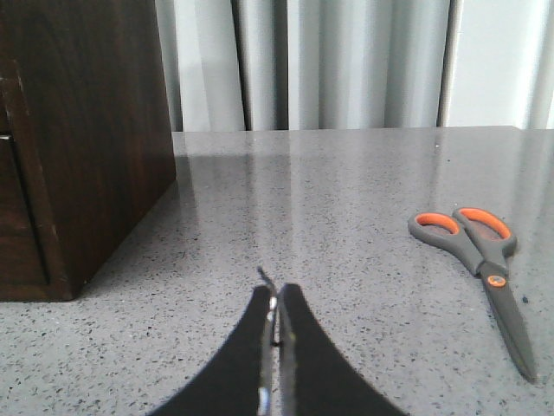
Along the tool axis, the scissors seen at (462, 233) sit beyond the tool tip by 20.5 cm.
Ignoring sideways offset, the drawer seen at (20, 253) is ahead of the fingertips along the gripper's axis by 14.2 cm.
The left/right gap between the gripper fingers and the drawer seen at (20, 253) measures 16.1 cm to the left.
To line up with the scissors seen at (462, 233), the gripper must shift right.
